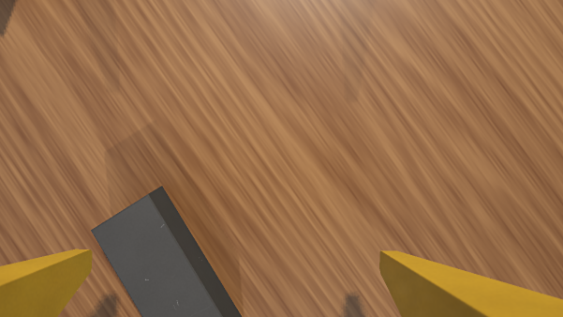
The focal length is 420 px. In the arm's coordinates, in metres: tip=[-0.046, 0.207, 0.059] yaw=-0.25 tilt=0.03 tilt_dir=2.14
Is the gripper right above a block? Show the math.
Block: at (165, 267)
Spot straight below the gripper: (244, 226)
Gap right in the picture: about -0.030 m
Gap up in the picture: about -0.011 m
Picture right, in the arm's axes = (cos(yaw), sin(yaw)) = (cos(-0.25), sin(-0.25)) = (0.969, -0.247)
Picture up, in the arm's axes = (-sin(yaw), cos(yaw)) = (0.247, 0.969)
Move = gap right * picture right + gap up * picture up = -0.030 * (0.969, -0.247) + (-0.011) * (0.247, 0.969) = (-0.032, -0.003) m
New position = tip + move = (-0.046, 0.207) + (-0.032, -0.003) = (-0.078, 0.204) m
Distance to move = sqrt((-0.032)^2 + (-0.003)^2) = 0.032 m
Lined up (within 0.02 m)? 0.032 >= 0.02, so no
